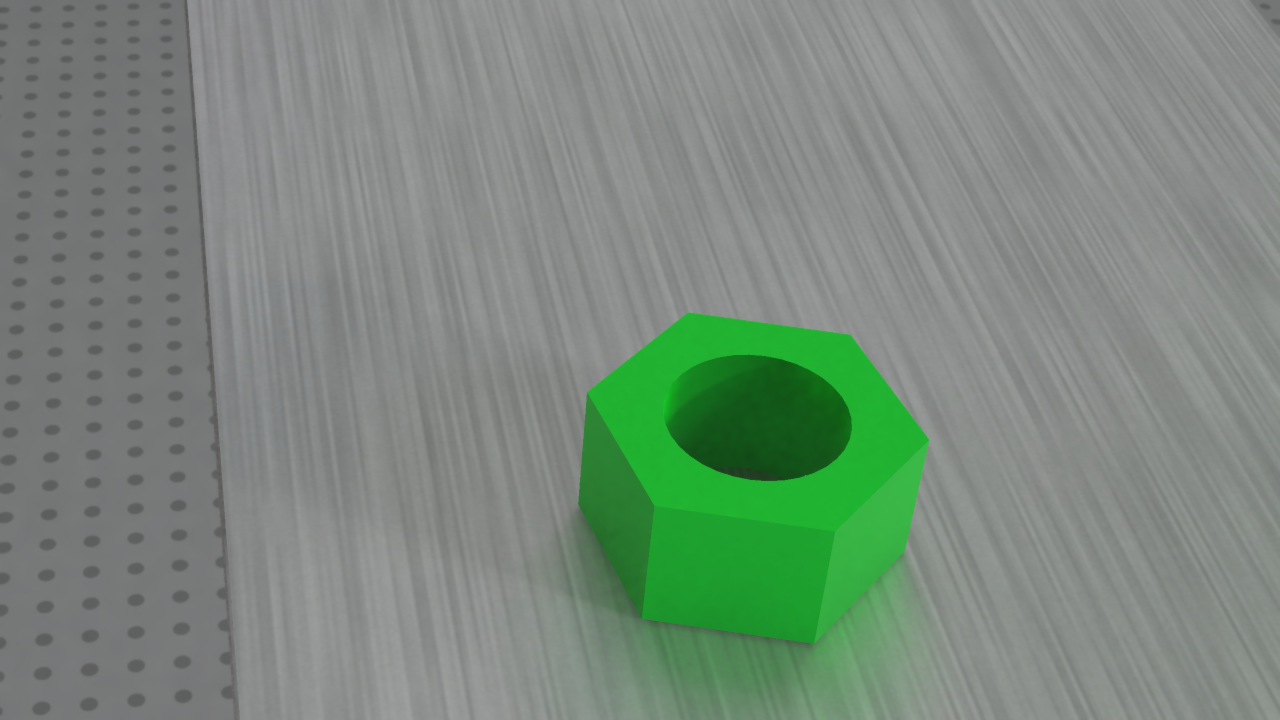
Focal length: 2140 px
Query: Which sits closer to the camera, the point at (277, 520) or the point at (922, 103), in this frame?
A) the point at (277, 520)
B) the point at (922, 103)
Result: A) the point at (277, 520)
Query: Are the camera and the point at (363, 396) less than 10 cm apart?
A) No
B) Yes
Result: A) No
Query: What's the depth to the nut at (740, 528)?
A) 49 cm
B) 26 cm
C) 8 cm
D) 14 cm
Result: B) 26 cm
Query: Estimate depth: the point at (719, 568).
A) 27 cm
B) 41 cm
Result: A) 27 cm
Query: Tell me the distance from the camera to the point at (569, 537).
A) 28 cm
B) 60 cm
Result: A) 28 cm
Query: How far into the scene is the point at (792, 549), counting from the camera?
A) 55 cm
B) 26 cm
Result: B) 26 cm
